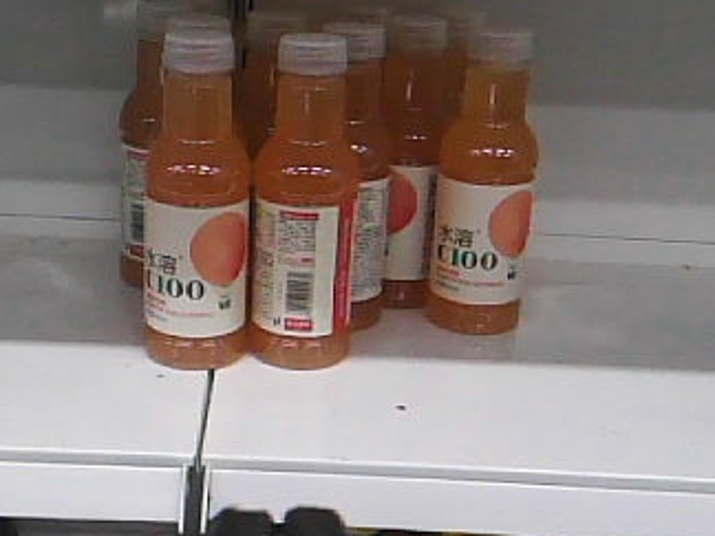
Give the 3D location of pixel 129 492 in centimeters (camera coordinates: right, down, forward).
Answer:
(-11.9, 11.7, 55.8)

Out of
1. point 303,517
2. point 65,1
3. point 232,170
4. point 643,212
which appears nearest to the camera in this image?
point 303,517

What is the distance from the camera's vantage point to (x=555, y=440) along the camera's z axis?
0.610m

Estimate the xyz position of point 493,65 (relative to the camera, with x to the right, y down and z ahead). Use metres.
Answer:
(0.083, -0.125, 0.692)

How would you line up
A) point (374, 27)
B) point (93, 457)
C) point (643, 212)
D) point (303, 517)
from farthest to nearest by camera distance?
point (643, 212)
point (374, 27)
point (93, 457)
point (303, 517)

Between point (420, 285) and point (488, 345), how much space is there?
0.236 ft

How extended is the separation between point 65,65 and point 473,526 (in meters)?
0.477

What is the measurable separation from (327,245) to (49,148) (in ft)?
1.022

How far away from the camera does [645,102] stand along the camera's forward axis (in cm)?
86.2

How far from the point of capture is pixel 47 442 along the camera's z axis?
56.6 centimetres

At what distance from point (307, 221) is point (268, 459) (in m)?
0.145

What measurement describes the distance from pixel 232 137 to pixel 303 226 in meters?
0.065

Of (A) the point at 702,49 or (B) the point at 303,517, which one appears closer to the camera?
(B) the point at 303,517

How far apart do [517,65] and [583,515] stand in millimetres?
282

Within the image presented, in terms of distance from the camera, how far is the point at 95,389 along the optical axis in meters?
0.625

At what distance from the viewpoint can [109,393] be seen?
0.624 metres

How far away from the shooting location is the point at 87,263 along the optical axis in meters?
0.814

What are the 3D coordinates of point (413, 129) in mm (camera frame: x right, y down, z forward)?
(36, -92, 736)

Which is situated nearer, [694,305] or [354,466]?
[354,466]

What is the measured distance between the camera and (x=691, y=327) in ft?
2.550

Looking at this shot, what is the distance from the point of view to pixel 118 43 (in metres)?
0.823

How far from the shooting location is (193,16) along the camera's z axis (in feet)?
2.241

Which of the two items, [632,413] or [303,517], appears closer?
[303,517]
